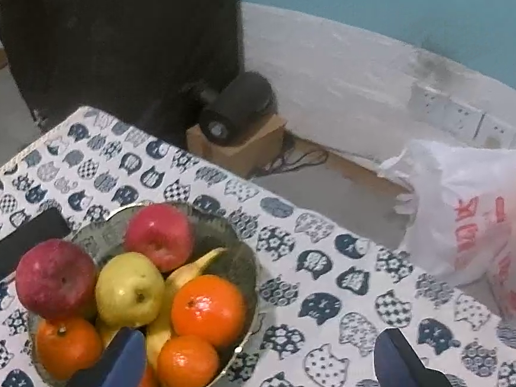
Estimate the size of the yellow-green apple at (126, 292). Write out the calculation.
Actual size ≈ 6.6 cm
Opposite edges: (112, 256), (141, 327)
Size in pixels = √((141 - 112)² + (327 - 256)²) = 77 px
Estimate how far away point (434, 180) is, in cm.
66.1
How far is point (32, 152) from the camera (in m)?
0.527
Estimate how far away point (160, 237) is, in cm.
34.8
